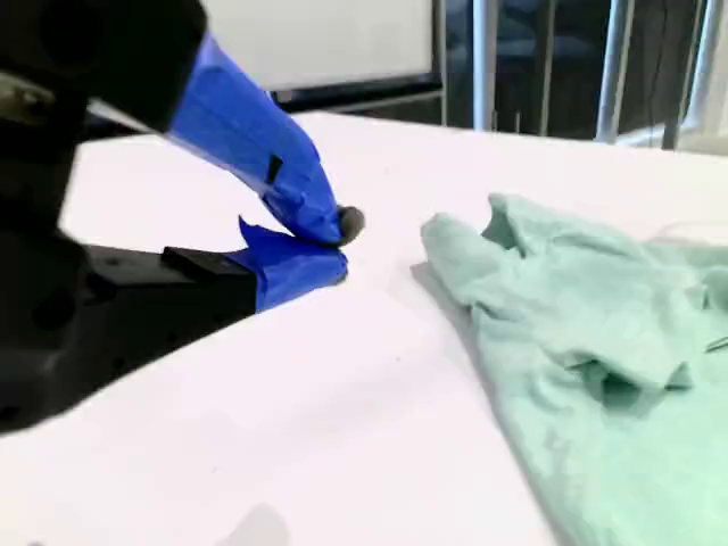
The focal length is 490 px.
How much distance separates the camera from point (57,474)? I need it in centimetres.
About 13.6 centimeters.
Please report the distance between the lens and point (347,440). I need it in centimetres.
About 13.8 centimeters.
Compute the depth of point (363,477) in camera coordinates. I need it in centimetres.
About 12.6 centimeters.
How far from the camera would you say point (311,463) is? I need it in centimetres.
About 13.1 centimeters.
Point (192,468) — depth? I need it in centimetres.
About 13.4 centimeters.
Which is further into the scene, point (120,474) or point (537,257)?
Point (537,257).
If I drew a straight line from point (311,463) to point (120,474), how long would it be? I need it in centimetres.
About 5.1 centimeters.
